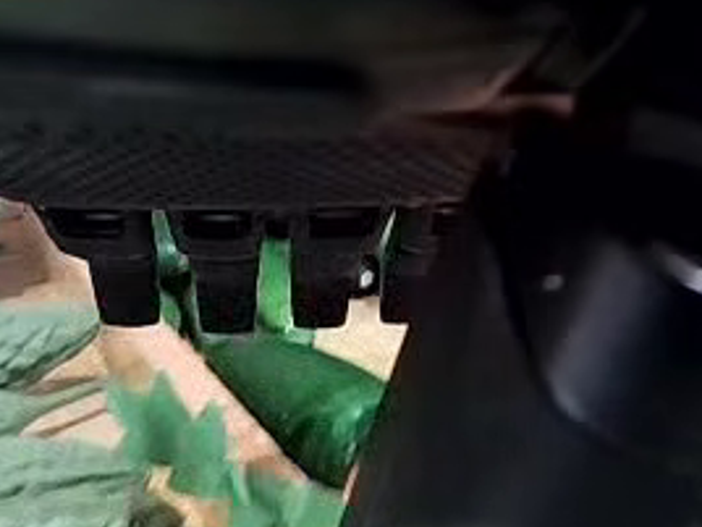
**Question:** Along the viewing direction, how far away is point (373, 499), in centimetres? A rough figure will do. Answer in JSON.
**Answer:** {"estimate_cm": 7}

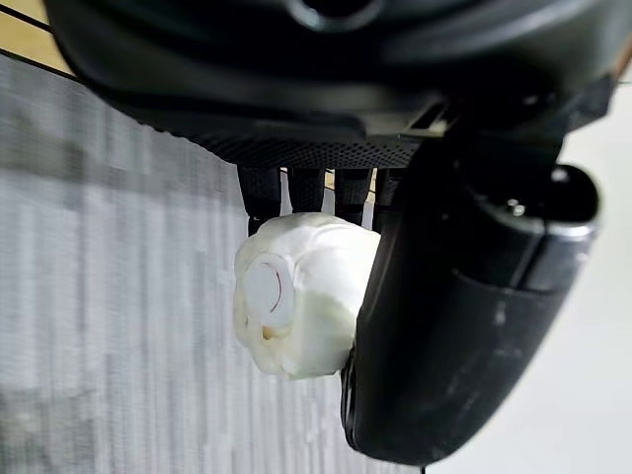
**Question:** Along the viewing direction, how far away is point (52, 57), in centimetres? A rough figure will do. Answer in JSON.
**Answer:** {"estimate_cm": 50}

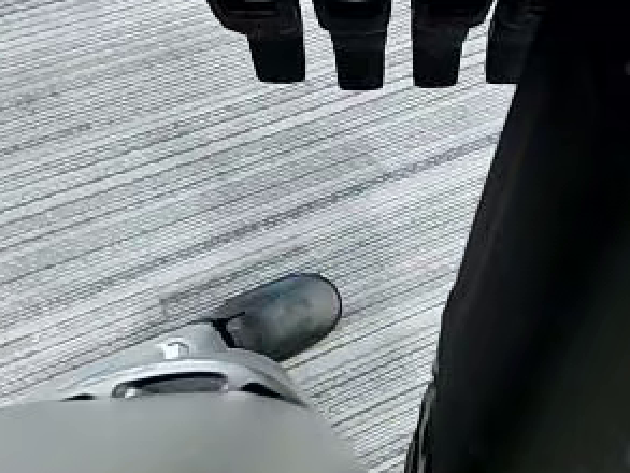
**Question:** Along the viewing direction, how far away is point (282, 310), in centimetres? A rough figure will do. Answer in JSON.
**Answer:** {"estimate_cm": 59}

